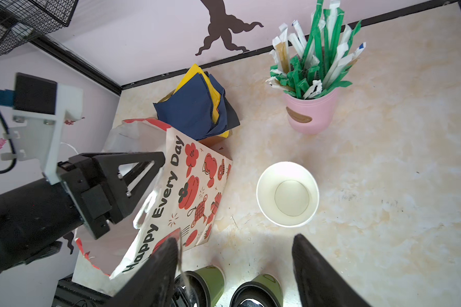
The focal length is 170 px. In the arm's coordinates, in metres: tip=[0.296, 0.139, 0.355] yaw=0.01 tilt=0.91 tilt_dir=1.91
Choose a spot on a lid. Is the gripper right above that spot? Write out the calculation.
Lid: pixel (193, 298)
Going straight down, the gripper lands at: (280, 228)
Error right in the image ≈ -0.170 m
Error up in the image ≈ -0.111 m
Image right, in the arm's axes = (cos(yaw), sin(yaw)) = (cos(0.01), sin(0.01)) = (1.000, 0.010)
Image up, in the arm's axes = (-sin(yaw), cos(yaw)) = (-0.010, 1.000)
Move = error right × image right + error up × image up = -0.170 × (1.000, 0.010) + (-0.111) × (-0.010, 1.000) = (-0.169, -0.113) m
Goal = tip + move = (0.296, 0.139) + (-0.169, -0.113) = (0.127, 0.026) m
Distance to move = √((-0.169)² + (-0.113)²) = 0.203 m
Lined up (within 0.02 m)? 0.203 ≥ 0.02, so no
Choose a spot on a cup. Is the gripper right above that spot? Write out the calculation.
Cup: pixel (286, 186)
Going straight down, the gripper lands at: (280, 228)
Error right in the image ≈ 0.008 m
Error up in the image ≈ 0.066 m
Image right, in the arm's axes = (cos(yaw), sin(yaw)) = (cos(0.01), sin(0.01)) = (1.000, 0.010)
Image up, in the arm's axes = (-sin(yaw), cos(yaw)) = (-0.010, 1.000)
Move = error right × image right + error up × image up = 0.008 × (1.000, 0.010) + 0.066 × (-0.010, 1.000) = (0.007, 0.066) m
Goal = tip + move = (0.296, 0.139) + (0.007, 0.066) = (0.303, 0.205) m
Distance to move = √(0.007² + 0.066²) = 0.066 m
Lined up (within 0.02 m)? 0.066 ≥ 0.02, so no
